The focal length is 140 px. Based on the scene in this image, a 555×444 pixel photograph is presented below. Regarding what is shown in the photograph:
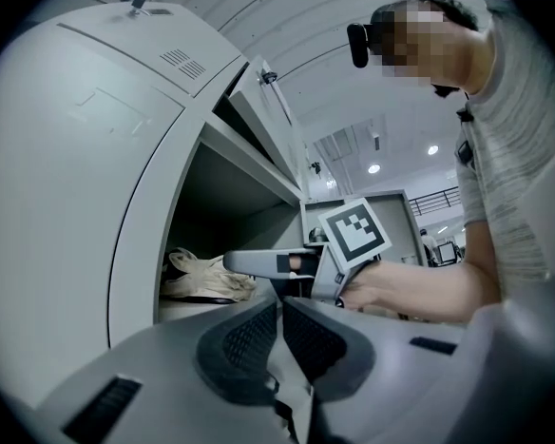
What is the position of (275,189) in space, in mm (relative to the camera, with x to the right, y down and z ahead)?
(-5, -62, 273)

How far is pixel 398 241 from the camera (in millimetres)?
244

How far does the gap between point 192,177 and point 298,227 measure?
236mm

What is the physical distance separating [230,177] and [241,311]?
222 mm

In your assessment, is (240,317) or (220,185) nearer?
(240,317)

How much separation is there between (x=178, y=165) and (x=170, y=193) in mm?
28

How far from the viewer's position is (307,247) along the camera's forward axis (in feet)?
0.527

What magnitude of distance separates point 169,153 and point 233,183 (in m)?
0.160

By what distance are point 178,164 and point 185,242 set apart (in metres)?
0.391

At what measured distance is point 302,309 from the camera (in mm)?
83

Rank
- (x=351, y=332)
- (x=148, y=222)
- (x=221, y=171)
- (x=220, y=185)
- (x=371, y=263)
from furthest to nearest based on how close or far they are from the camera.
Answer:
(x=220, y=185)
(x=221, y=171)
(x=371, y=263)
(x=148, y=222)
(x=351, y=332)

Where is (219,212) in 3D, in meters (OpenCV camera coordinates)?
(-0.161, -0.027, 0.379)

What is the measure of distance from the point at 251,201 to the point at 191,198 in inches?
5.46

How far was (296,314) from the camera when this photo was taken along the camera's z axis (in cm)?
8.7

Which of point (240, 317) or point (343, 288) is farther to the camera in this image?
point (343, 288)

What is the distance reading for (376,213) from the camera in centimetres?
27.5

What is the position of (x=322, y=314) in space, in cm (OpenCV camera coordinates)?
(2.7, 5.5, 7.3)

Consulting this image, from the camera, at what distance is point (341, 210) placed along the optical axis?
6.23 inches

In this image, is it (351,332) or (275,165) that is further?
(275,165)

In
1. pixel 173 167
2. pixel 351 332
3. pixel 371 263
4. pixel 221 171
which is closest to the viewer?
pixel 351 332

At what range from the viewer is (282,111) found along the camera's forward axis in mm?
340

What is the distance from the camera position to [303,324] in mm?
78

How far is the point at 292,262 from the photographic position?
163 mm
